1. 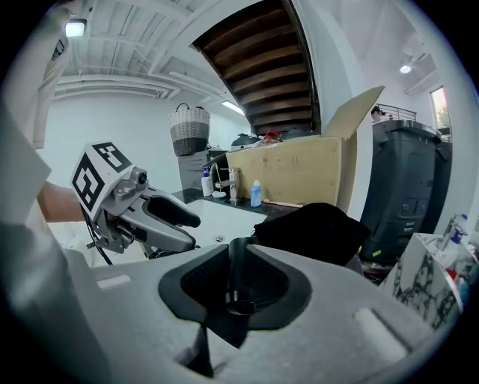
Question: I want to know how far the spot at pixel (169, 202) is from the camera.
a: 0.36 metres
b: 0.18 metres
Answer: b

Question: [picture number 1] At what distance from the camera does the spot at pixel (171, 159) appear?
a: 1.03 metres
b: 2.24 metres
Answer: b

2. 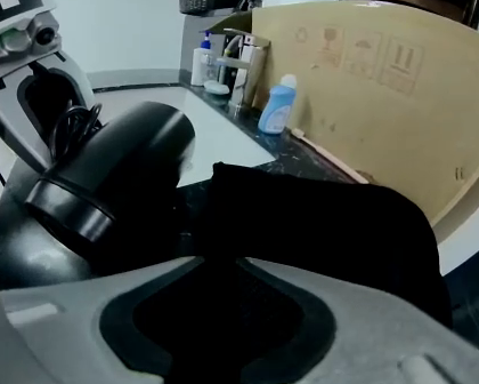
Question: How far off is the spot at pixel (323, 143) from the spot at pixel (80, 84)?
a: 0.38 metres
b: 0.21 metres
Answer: a

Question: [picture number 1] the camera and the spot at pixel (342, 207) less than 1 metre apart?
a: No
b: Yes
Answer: b

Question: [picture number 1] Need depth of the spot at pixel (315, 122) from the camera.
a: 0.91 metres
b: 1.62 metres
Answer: b

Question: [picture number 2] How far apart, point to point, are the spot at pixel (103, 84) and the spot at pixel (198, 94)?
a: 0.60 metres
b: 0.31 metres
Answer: b

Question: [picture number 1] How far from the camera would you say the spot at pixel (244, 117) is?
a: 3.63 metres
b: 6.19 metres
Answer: a

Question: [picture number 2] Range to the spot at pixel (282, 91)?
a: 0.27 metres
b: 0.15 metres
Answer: a

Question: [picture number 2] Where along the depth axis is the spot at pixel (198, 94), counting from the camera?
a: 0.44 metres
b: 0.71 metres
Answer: a

